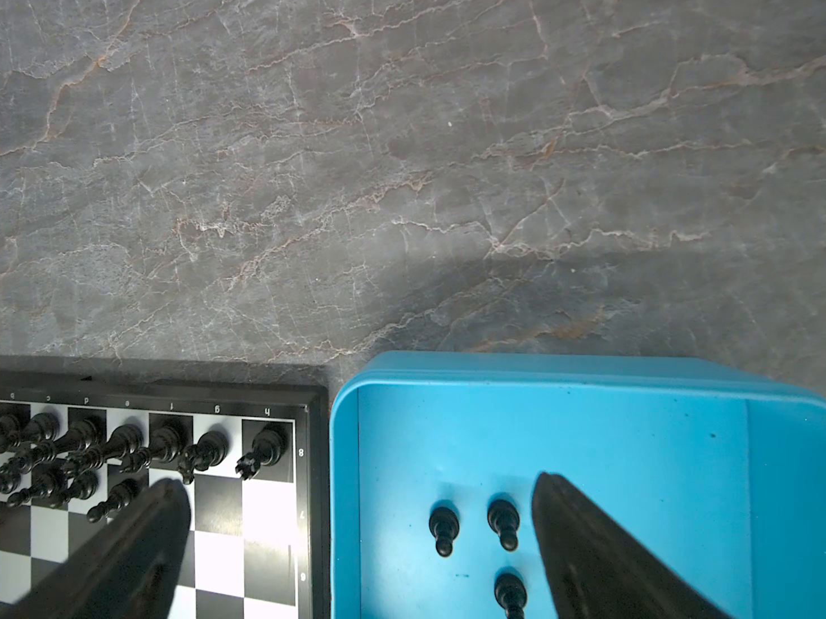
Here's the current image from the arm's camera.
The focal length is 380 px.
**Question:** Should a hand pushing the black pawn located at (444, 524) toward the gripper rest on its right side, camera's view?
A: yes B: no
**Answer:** A

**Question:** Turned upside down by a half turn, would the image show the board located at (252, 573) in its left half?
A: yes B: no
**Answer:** B

